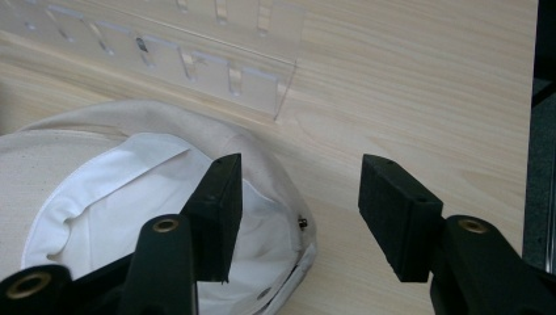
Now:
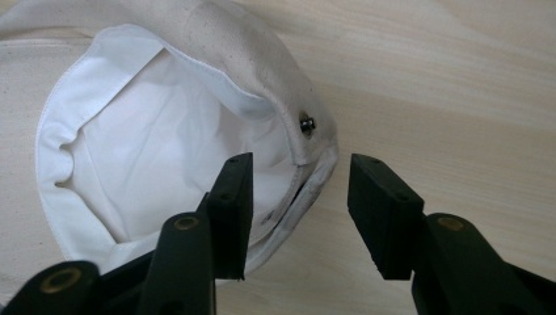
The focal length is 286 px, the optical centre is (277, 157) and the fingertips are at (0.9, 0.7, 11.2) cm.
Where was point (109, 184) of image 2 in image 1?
[99, 261]
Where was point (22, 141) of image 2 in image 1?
[26, 211]
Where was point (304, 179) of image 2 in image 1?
[296, 263]
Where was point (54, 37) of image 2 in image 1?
[97, 131]
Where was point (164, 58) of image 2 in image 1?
[182, 157]
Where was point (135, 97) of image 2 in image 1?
[145, 186]
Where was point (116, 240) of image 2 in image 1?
out of view
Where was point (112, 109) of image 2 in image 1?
[121, 193]
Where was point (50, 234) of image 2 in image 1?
out of view
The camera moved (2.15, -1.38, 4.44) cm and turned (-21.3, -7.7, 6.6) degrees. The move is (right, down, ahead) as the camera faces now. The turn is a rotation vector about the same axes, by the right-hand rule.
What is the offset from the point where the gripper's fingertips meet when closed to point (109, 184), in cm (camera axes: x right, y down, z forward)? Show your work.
Match in image 1: (99, 261)
Lens distortion: small
With the camera's turn undone = (99, 261) rotated by (21.3, 7.7, -6.6) degrees = (164, 162)
Shift in x = 164 − 109 = 55 px
Pixels from centre = 164 − 277 = -113 px
Depth = (focal length × move right − pixels from centre × move ahead) / shift = (286 × 2.15 − (-113) × 4.44) / 55 = (614.9 − (-501.72)) / 55 = 1116.62 / 55 = 20.3 cm
Right of the camera = (x − centre x) × depth / focal length = (109 − 277) × 20.3 / 286 = -11.9 cm
Down from the camera = (y − centre y) × depth / focal length = (184 − 157) × 20.3 / 286 = 1.9 cm
Offset = (right, down, depth) − fingertips = (-11.9, 1.9, 20.3) − (0.9, 0.7, 11.2) = (-12.8, 1.2, 9.1) cm
Would closing now pinch that exact spot? no
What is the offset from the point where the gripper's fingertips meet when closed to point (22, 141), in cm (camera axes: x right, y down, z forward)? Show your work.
Match in image 1: (26, 211)
Lens distortion: small
With the camera's turn undone = (26, 211) rotated by (21.3, 7.7, -6.6) degrees = (91, 127)
Shift in x = 91 − 22 = 69 px
Pixels from centre = 91 − 277 = -186 px
Depth = (focal length × move right − pixels from centre × move ahead) / shift = (286 × 2.15 − (-186) × 4.44) / 69 = (614.9 − (-825.84)) / 69 = 1440.74 / 69 = 20.9 cm
Right of the camera ≈ -18.8 cm
Down from the camera ≈ -1.2 cm
Offset = (right, down, depth) − fingertips = (-18.8, -1.2, 20.9) − (0.9, 0.7, 11.2) = (-19.7, -1.9, 9.7) cm
Would closing now pinch that exact spot? no
